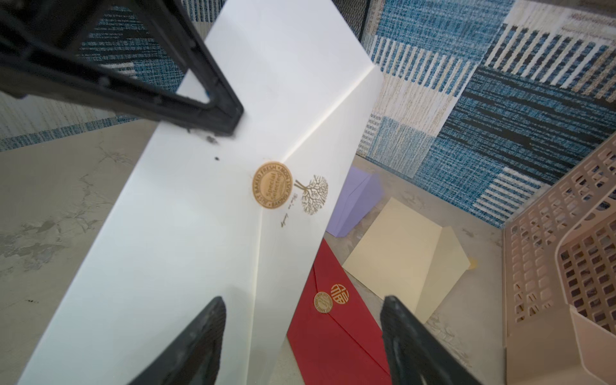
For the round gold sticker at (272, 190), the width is 3 centimeters.
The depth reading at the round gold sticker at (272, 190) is 13 centimeters.
